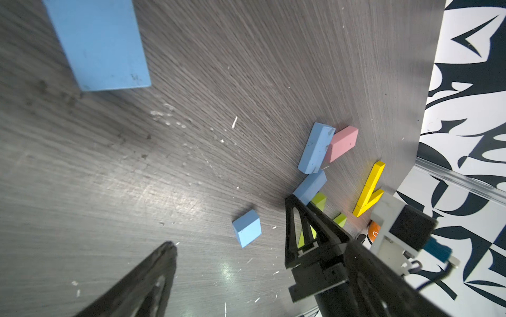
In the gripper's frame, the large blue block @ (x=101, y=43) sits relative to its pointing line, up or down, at 93 mm up.
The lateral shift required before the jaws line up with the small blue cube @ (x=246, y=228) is 12 mm to the left.
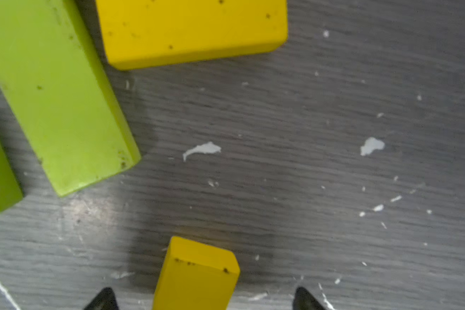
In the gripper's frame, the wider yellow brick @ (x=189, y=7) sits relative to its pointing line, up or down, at 95 mm up.
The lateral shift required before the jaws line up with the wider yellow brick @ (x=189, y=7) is 7 mm to the left.
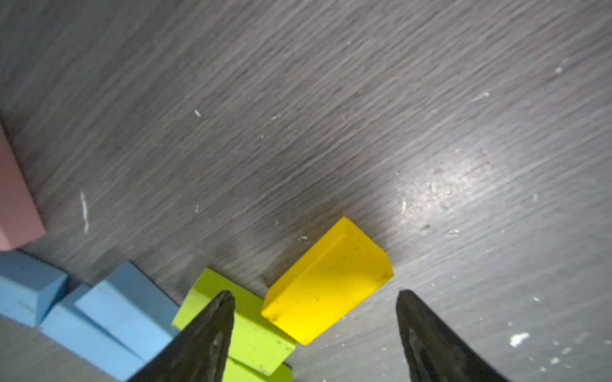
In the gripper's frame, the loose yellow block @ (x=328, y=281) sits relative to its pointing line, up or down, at 10 mm up.
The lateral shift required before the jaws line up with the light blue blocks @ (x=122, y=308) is 95 mm to the left.
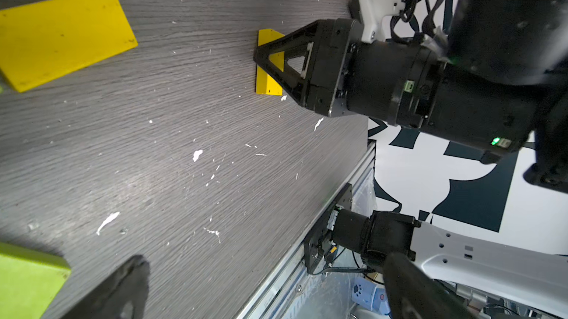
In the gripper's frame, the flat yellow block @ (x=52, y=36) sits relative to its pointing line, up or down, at 73 mm up.
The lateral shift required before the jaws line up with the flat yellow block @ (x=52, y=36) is 98 mm to the left.
